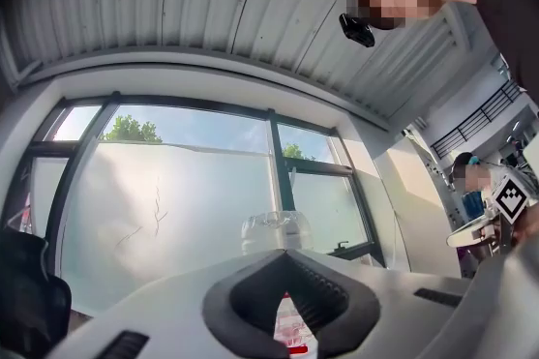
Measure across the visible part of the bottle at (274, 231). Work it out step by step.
True size ~ 22.0 cm
Endpoints: (241, 234), (309, 228)
Size in pixels = sqrt((309 - 241)**2 + (234 - 228)**2) = 68 px
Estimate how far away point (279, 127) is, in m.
1.55
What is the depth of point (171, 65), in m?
0.91
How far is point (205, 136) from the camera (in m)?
1.13
